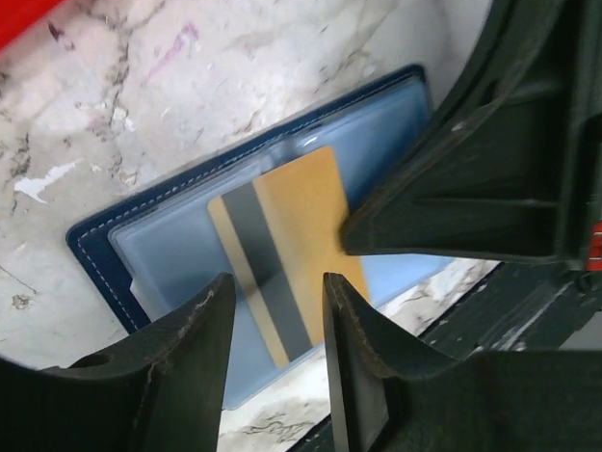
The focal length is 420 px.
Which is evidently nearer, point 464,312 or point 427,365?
point 427,365

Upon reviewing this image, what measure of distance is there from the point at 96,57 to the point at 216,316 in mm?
88

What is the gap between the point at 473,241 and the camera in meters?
0.160

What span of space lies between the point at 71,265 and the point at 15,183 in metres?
0.031

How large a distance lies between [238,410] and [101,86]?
148 mm

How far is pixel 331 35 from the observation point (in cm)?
16.3

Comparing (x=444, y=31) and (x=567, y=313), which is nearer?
(x=444, y=31)

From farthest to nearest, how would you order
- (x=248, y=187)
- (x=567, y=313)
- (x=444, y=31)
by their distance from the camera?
(x=567, y=313) → (x=444, y=31) → (x=248, y=187)

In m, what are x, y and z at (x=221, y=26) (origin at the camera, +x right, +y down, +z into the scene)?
(-0.027, -0.068, 0.142)

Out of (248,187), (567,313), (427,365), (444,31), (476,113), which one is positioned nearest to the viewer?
(427,365)

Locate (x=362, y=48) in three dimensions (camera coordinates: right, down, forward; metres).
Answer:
(0.025, -0.073, 0.172)

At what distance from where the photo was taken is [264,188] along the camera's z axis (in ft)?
0.512

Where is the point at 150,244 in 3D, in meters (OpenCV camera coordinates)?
(-0.051, 0.006, 0.142)

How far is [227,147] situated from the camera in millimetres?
155

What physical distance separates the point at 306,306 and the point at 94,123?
10.8cm

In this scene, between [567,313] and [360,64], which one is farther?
[567,313]

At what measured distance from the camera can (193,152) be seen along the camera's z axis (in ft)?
0.490

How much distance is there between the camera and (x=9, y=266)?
131mm

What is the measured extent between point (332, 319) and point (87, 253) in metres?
0.090

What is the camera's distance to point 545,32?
111mm

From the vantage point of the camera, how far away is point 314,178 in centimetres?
16.5

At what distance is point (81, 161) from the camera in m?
0.132

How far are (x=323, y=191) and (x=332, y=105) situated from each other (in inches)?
1.40
